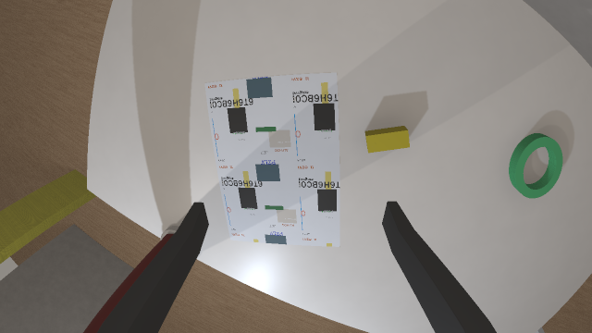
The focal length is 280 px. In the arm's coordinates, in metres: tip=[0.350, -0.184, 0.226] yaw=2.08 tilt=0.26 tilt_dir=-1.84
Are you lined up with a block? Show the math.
Block: pixel (387, 139)
Going straight down, the gripper lands at: (336, 101)
Offset right in the image ≈ 0.074 m
Offset up in the image ≈ -0.044 m
Image right, in the arm's axes = (cos(yaw), sin(yaw)) = (cos(2.08), sin(2.08)) = (-0.487, 0.873)
Image up, in the arm's axes = (-sin(yaw), cos(yaw)) = (-0.873, -0.487)
Move = offset right × image right + offset up × image up = 0.074 × (-0.487, 0.873) + (-0.044) × (-0.873, -0.487) = (0.002, 0.086) m
Target = tip + move = (0.350, -0.184) + (0.002, 0.086) = (0.352, -0.098) m
Length of the move = √(0.002² + 0.086²) = 0.086 m
Lined up (within 0.02 m)? 0.086 ≥ 0.02, so no
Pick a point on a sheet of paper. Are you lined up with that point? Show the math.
Sheet of paper: pixel (278, 157)
Going straight down, the gripper lands at: (336, 101)
Offset right in the image ≈ -0.088 m
Offset up in the image ≈ -0.092 m
Image right, in the arm's axes = (cos(yaw), sin(yaw)) = (cos(2.08), sin(2.08)) = (-0.487, 0.873)
Image up, in the arm's axes = (-sin(yaw), cos(yaw)) = (-0.873, -0.487)
Move = offset right × image right + offset up × image up = -0.088 × (-0.487, 0.873) + (-0.092) × (-0.873, -0.487) = (0.123, -0.032) m
Target = tip + move = (0.350, -0.184) + (0.123, -0.032) = (0.473, -0.216) m
Length of the move = √(0.123² + (-0.032)²) = 0.127 m
Lined up (within 0.02 m)? 0.127 ≥ 0.02, so no
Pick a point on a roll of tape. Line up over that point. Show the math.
Roll of tape: pixel (520, 161)
Going straight down, the gripper lands at: (336, 101)
Offset right in the image ≈ 0.305 m
Offset up in the image ≈ -0.063 m
Image right, in the arm's axes = (cos(yaw), sin(yaw)) = (cos(2.08), sin(2.08)) = (-0.487, 0.873)
Image up, in the arm's axes = (-sin(yaw), cos(yaw)) = (-0.873, -0.487)
Move = offset right × image right + offset up × image up = 0.305 × (-0.487, 0.873) + (-0.063) × (-0.873, -0.487) = (-0.094, 0.297) m
Target = tip + move = (0.350, -0.184) + (-0.094, 0.297) = (0.256, 0.113) m
Length of the move = √((-0.094)² + 0.297²) = 0.312 m
Lined up before moving (within 0.02 m)? 0.312 ≥ 0.02, so no
